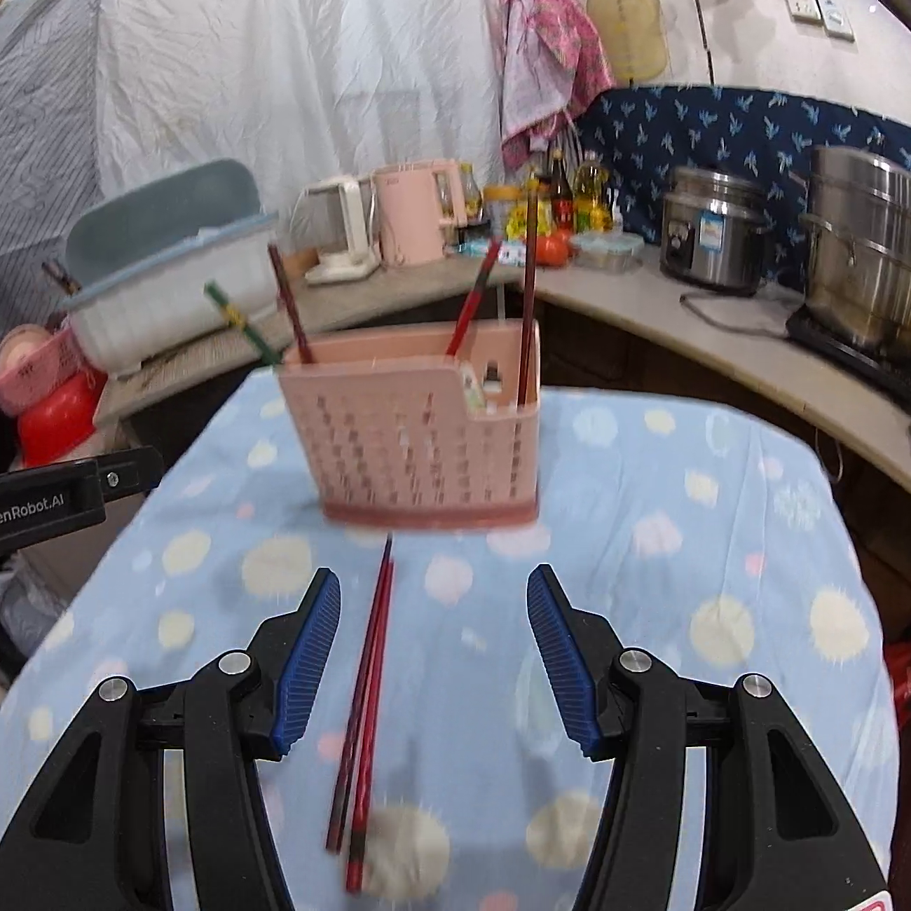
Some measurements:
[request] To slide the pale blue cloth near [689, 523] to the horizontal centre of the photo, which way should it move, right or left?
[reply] left
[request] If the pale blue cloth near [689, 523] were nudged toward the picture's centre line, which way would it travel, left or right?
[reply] left
